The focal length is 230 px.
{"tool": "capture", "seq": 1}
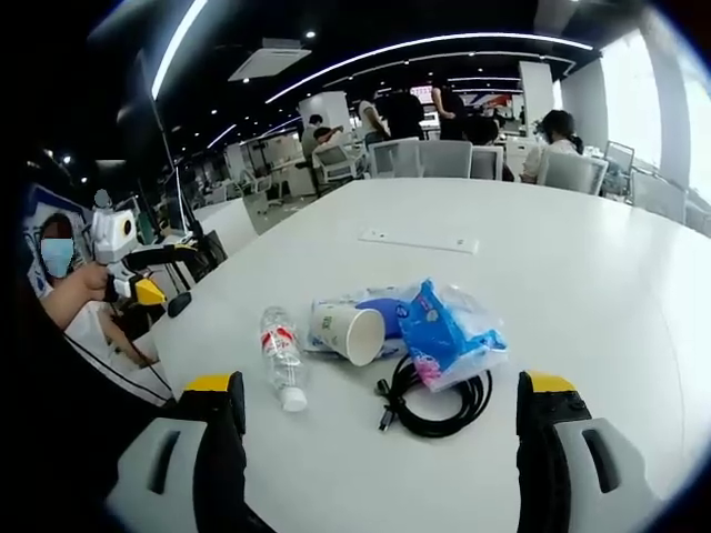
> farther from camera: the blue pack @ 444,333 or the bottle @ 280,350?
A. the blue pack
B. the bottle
B
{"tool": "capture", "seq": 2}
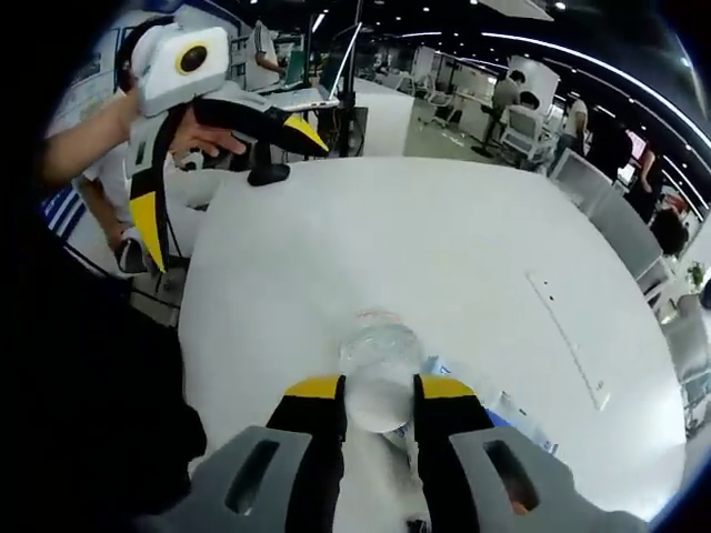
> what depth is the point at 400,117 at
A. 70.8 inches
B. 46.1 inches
A
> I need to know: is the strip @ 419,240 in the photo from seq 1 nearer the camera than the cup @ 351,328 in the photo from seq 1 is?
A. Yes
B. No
B
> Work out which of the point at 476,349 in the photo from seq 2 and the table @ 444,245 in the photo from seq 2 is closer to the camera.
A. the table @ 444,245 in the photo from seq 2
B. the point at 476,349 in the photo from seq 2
B
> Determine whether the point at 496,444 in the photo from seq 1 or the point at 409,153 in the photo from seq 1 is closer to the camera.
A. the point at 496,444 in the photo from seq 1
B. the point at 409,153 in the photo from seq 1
A
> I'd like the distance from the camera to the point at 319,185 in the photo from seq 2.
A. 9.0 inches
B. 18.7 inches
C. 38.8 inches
B
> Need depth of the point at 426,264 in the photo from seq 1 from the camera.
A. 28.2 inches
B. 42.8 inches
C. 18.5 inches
C
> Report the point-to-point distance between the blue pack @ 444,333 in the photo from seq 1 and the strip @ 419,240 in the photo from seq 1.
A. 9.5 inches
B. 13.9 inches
B
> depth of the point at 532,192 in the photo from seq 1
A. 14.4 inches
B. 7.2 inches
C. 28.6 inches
C
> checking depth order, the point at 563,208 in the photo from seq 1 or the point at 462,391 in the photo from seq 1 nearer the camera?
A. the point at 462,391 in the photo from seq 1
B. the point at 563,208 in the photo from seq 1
A
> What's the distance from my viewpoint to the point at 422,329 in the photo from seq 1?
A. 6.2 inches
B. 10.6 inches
B
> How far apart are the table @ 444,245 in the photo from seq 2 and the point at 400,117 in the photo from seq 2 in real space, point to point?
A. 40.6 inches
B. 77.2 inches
B
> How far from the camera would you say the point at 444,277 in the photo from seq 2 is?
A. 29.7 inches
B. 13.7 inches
B
